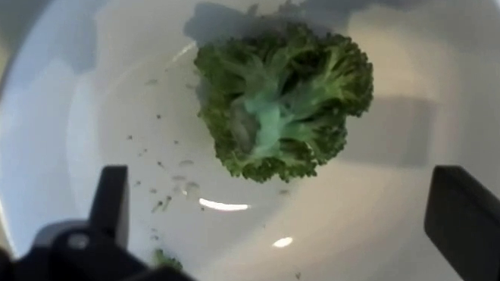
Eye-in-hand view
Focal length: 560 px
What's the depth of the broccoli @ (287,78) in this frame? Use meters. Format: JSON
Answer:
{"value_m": 0.202}
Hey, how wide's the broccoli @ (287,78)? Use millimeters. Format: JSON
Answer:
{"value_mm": 62}
